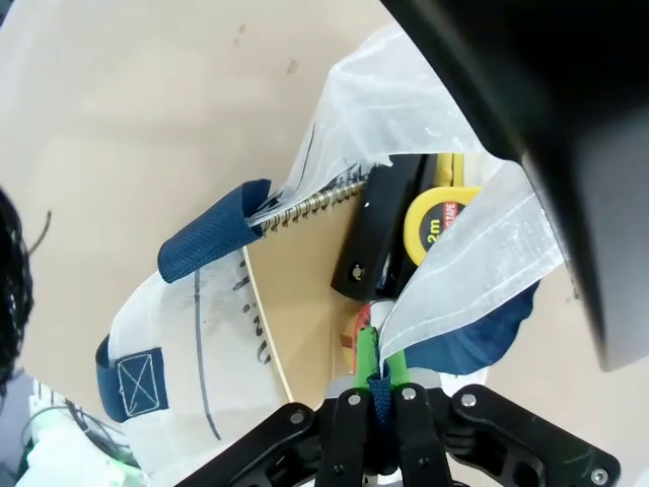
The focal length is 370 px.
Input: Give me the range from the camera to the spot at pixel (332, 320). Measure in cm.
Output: 24.8 centimeters, roughly.
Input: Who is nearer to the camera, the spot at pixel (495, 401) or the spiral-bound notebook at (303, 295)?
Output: It looks like the spot at pixel (495, 401) is nearer.
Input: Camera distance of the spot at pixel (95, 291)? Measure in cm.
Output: 30.5 centimeters.
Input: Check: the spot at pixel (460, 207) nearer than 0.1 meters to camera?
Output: nope
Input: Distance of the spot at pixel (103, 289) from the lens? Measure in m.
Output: The spot at pixel (103, 289) sits about 0.305 meters away.
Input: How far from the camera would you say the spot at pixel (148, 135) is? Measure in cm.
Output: I'd estimate 27.8 centimeters.
